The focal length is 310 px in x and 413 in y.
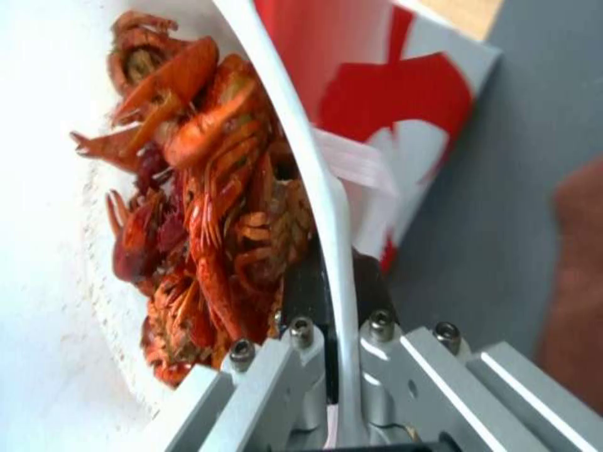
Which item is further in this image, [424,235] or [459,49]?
[424,235]

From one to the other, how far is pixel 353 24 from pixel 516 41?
0.686 ft

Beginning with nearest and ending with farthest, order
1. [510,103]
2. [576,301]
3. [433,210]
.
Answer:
[576,301] < [510,103] < [433,210]

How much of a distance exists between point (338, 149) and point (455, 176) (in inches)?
7.97

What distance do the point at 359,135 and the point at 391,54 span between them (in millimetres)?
67

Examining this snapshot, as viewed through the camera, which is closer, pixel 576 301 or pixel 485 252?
pixel 576 301

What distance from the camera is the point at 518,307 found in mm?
334

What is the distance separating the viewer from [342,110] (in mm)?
305

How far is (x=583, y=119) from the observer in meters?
0.291

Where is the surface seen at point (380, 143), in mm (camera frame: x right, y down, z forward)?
(92, -71, 350)

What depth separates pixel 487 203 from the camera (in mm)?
366

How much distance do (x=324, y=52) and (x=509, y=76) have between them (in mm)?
232

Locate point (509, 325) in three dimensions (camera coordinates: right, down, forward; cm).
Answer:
(23.4, 8.3, 34.1)

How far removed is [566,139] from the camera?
0.991ft

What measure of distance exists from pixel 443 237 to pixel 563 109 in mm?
163

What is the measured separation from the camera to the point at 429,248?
0.433 meters

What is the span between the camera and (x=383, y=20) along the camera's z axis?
285mm

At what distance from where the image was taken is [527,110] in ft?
1.090

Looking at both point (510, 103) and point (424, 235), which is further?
point (424, 235)

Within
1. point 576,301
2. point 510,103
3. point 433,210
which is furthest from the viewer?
point 433,210

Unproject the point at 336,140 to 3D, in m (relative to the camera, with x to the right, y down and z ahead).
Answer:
(0.035, -0.061, 0.288)

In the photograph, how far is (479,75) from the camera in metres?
0.363

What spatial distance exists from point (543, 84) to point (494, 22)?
8.7cm
